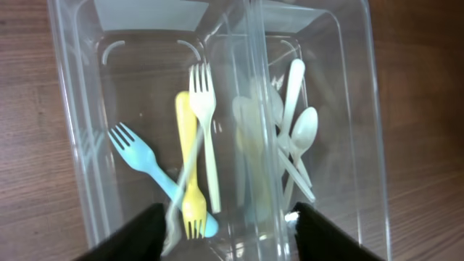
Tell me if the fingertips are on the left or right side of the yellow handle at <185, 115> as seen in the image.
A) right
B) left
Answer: A
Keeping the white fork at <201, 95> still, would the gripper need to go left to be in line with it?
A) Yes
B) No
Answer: A
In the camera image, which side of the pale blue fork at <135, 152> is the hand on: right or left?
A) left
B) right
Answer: B
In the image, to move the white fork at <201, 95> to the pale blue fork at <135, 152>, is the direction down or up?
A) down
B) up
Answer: A
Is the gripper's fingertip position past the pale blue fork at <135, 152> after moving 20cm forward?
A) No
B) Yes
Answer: B
